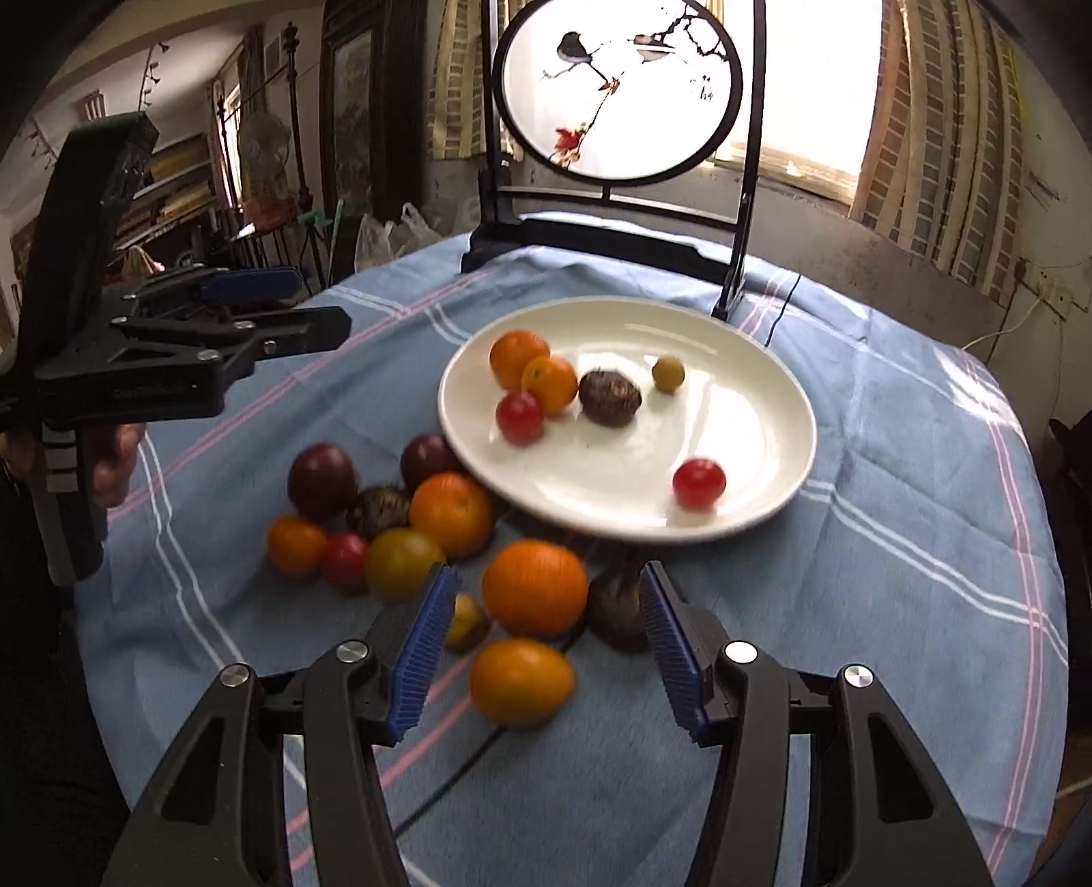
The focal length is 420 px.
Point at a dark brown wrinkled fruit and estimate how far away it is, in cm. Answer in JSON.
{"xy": [608, 396], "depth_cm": 26.7}
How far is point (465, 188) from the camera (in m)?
1.274
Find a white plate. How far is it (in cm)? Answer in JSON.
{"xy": [741, 411], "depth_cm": 28.8}
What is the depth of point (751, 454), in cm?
25.5
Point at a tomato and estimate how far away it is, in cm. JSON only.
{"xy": [699, 482], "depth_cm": 21.4}
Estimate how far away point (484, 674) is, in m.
0.145
